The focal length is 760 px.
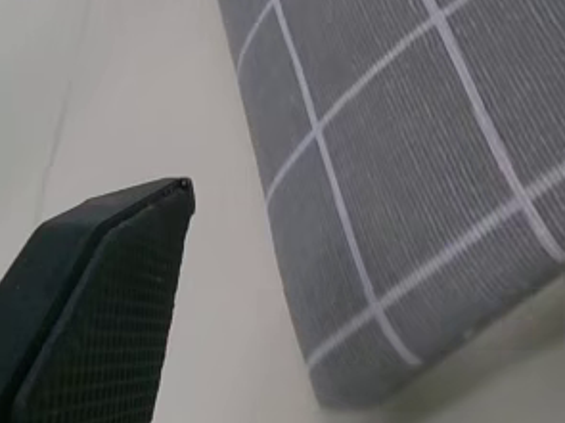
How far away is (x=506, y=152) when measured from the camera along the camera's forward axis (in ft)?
0.348

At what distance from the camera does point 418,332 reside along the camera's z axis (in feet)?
0.379

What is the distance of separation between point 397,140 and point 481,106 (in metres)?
0.017

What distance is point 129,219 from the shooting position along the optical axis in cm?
8.5

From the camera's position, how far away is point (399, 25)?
0.131 metres

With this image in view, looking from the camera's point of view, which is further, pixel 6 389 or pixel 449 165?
pixel 449 165

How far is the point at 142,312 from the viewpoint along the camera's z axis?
0.087 metres

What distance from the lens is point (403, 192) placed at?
0.121 metres

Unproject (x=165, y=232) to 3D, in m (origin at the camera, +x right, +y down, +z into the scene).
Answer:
(-0.014, 0.002, 0.098)

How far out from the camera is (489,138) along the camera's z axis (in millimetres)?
109

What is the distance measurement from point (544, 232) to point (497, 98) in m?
0.023

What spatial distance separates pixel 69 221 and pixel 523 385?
2.79 inches

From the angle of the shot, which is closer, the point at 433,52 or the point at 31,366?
the point at 31,366

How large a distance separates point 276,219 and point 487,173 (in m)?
0.054

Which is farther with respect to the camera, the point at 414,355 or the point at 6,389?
the point at 414,355

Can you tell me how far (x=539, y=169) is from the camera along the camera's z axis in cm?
10.1

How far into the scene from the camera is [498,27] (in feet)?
0.372

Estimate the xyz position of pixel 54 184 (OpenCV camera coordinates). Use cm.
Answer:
(-9.7, -1.2, 34.1)

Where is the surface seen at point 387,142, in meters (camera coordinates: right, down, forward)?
(0.018, -0.012, 0.126)

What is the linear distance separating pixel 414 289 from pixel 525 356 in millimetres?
20
